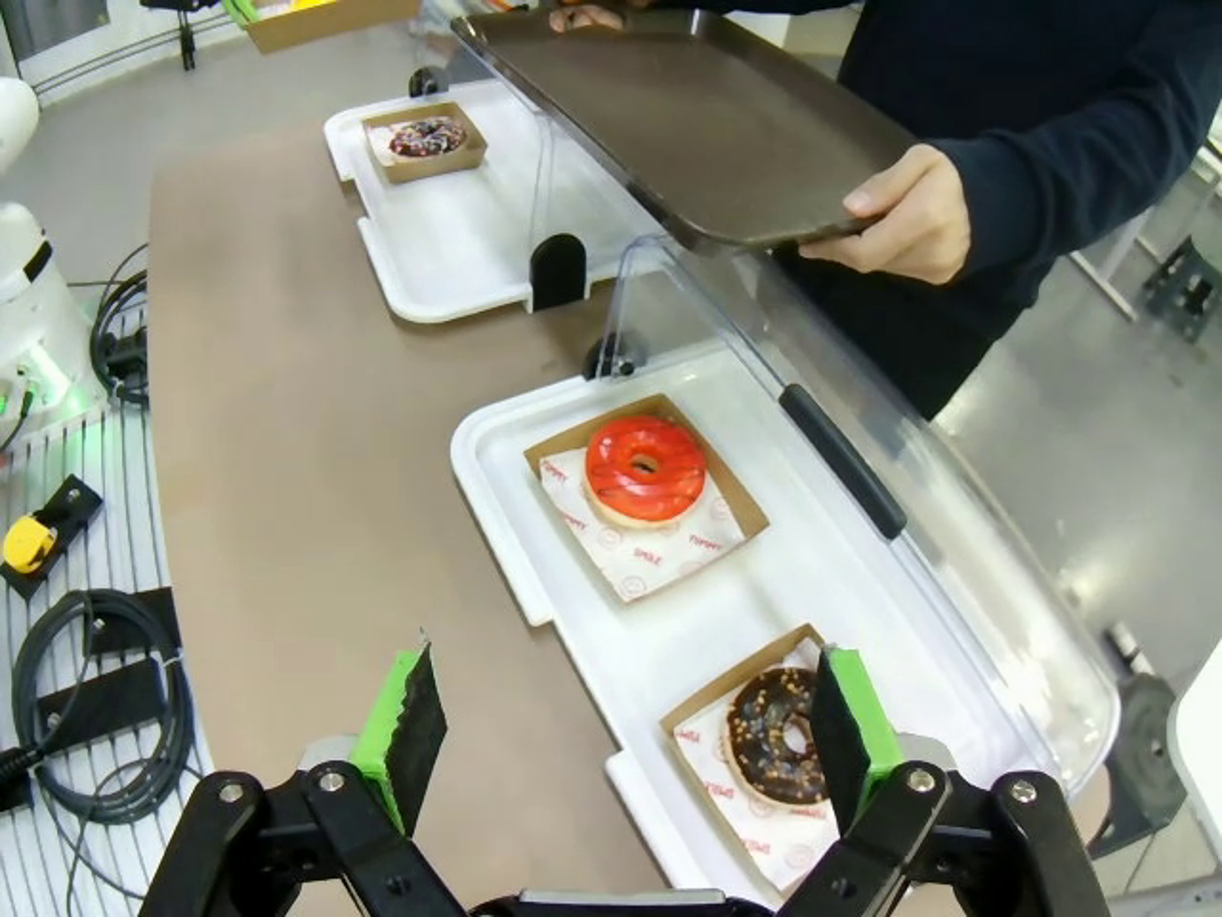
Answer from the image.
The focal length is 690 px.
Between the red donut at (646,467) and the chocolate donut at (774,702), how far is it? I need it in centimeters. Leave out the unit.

19.3

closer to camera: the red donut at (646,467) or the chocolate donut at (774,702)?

chocolate donut

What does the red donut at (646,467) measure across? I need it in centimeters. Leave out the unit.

8.7

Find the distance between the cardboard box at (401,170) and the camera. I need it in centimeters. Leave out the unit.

71.8

